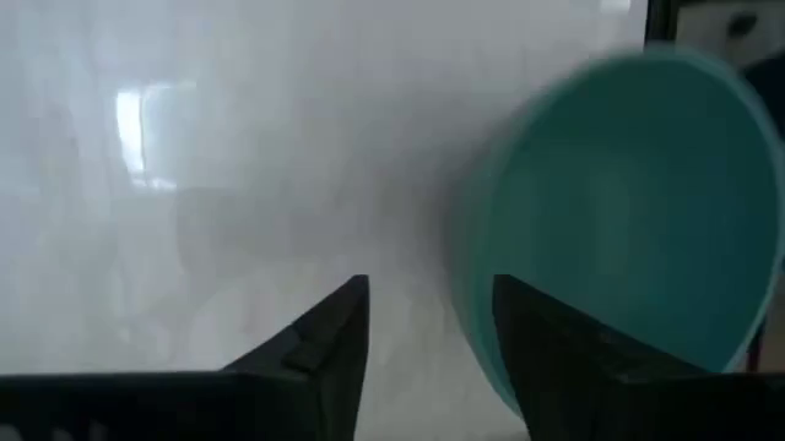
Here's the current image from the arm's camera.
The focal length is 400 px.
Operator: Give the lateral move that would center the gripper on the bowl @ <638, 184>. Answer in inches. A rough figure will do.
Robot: right by 5 in
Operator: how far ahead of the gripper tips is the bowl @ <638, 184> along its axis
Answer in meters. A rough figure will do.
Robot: roughly 0.13 m
